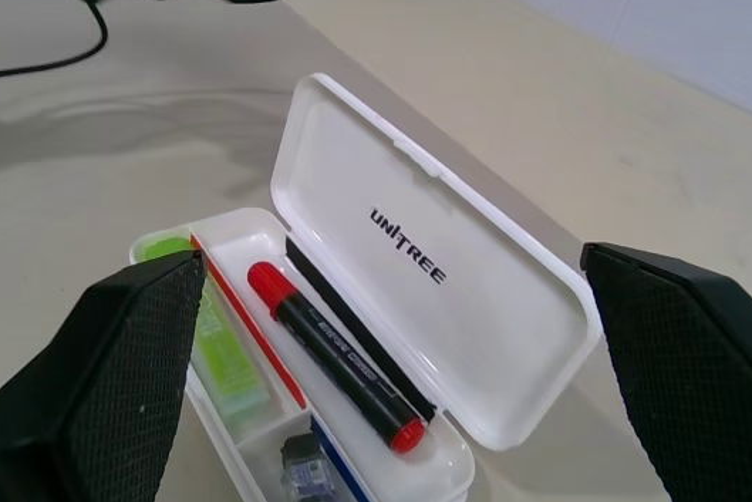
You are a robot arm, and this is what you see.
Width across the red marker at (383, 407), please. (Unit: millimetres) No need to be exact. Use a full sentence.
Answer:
The breadth of the red marker at (383, 407) is about 17 millimetres.
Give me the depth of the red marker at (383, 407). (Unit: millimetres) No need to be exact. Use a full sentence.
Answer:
Along the camera's viewing axis, the red marker at (383, 407) is 251 millimetres out.
